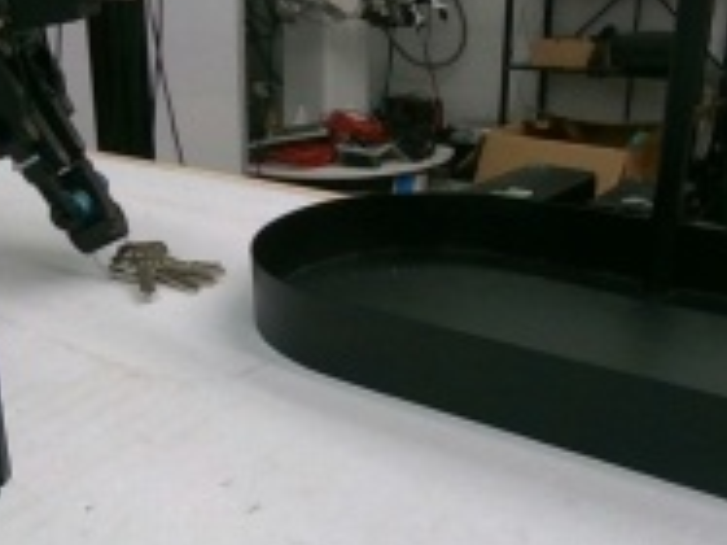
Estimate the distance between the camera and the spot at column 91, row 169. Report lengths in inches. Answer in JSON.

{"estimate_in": 15.2}

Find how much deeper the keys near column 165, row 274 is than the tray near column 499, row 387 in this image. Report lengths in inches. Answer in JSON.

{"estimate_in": 5.2}

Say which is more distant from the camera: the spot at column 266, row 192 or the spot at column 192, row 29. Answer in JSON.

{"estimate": "spot at column 192, row 29"}

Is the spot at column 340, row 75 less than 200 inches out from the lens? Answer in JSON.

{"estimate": true}

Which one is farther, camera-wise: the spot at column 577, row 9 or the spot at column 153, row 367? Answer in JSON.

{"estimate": "spot at column 577, row 9"}

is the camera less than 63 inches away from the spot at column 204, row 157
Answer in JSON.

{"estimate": false}

